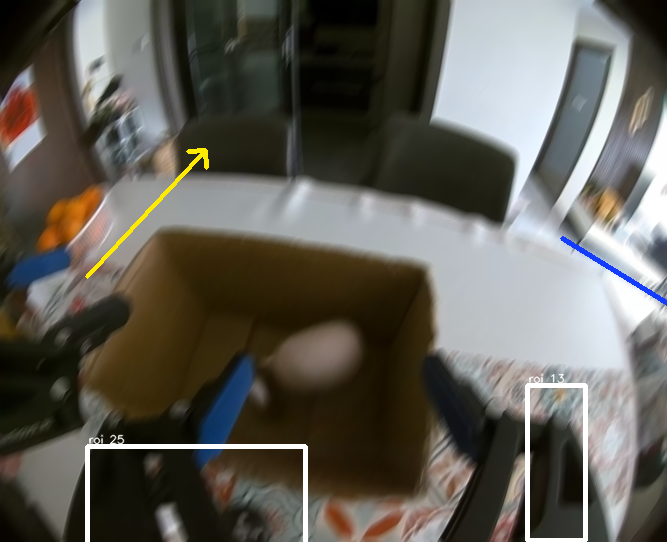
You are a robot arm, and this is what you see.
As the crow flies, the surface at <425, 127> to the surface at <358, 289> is 20.9 in.
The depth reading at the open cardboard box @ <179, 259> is 8.4 in.
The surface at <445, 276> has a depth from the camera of 14.4 in.
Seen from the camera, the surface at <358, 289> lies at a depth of 8.2 in.
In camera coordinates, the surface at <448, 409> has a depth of 3.1 in.
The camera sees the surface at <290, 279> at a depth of 8.4 in.
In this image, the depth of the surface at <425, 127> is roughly 20.1 in.
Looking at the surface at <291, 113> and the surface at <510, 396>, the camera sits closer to the surface at <510, 396>.
